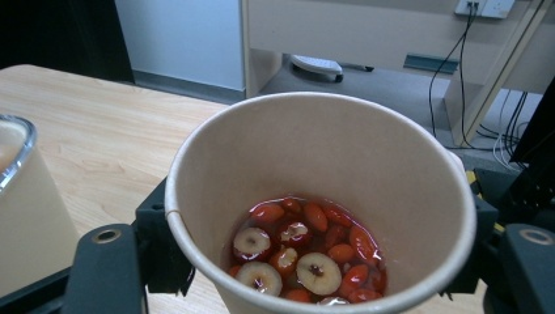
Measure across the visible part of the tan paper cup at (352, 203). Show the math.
Physical size ~ 7.3 cm
Edges: (165, 203), (473, 203)
Size in pixels = 473 - 165 = 308 px
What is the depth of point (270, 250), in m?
0.104
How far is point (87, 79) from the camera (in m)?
0.518
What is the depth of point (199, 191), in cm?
8.8
